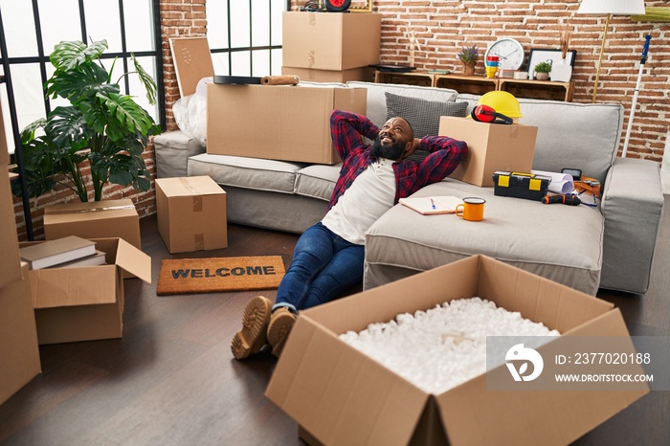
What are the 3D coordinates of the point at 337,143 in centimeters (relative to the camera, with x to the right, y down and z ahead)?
(1, -43, 324)

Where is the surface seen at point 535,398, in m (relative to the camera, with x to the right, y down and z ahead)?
(0.46, 0.40, 1.39)

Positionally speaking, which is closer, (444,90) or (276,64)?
(444,90)

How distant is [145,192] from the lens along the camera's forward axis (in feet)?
12.8

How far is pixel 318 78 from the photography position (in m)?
5.33

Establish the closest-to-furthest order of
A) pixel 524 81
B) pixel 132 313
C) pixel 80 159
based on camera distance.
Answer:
pixel 132 313, pixel 80 159, pixel 524 81

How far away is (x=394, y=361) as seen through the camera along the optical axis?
1.53m

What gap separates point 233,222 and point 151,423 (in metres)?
1.99

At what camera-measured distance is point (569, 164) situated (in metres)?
3.23

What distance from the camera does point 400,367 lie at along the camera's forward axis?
1508mm

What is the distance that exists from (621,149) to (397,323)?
13.8 ft

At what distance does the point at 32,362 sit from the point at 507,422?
162cm

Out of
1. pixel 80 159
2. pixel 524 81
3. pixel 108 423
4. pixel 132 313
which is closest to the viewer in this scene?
pixel 108 423

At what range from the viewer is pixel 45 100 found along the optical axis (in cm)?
320

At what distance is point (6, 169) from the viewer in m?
1.85

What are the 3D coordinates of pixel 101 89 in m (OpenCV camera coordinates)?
(-1.11, -0.63, 2.86)

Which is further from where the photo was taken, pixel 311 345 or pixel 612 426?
pixel 612 426

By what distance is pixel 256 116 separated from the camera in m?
3.64

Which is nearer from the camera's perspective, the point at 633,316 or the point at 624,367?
the point at 624,367

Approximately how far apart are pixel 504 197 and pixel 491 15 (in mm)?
3223

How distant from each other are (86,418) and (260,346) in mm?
629

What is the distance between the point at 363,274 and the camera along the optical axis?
2.66 m

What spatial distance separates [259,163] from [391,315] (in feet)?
6.73
